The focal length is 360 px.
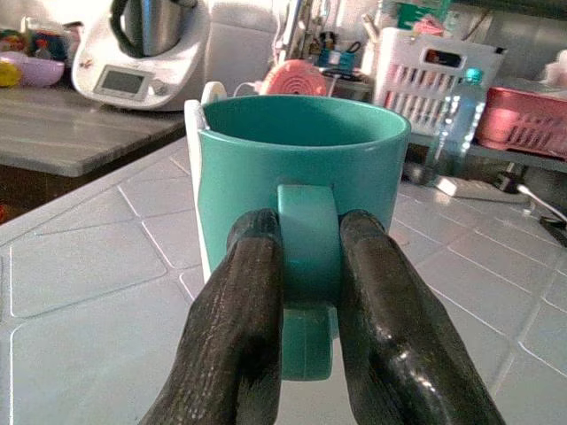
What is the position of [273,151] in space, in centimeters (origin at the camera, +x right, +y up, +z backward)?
(-0.3, 1.5, -9.7)

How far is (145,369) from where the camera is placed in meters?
0.21

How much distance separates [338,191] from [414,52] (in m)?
0.71

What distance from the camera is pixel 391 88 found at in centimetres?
73.6

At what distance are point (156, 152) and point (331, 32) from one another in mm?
615

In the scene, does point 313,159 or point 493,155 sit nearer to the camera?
point 313,159

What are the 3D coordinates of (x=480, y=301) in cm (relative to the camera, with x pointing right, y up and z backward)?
(18.9, -9.1, -34.4)

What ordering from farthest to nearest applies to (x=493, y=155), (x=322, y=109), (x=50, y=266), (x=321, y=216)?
1. (x=493, y=155)
2. (x=50, y=266)
3. (x=322, y=109)
4. (x=321, y=216)

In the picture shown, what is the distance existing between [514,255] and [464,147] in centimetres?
32.2

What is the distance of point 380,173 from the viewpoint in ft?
0.36

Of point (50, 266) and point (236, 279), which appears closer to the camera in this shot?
point (236, 279)

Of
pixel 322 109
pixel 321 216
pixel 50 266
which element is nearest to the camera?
pixel 321 216

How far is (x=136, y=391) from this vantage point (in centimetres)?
19.3

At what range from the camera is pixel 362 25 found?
998 mm

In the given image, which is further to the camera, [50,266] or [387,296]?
[50,266]

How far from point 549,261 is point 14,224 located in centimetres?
61.6

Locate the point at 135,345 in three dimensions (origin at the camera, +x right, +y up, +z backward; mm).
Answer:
(-92, -86, -222)

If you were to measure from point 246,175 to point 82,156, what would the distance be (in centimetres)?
52.0

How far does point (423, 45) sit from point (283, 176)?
0.71 meters

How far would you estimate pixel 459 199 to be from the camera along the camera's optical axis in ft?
2.19

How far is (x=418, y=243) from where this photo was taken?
44.3cm

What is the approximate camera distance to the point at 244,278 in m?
0.07

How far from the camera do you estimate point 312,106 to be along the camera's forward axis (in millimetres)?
175
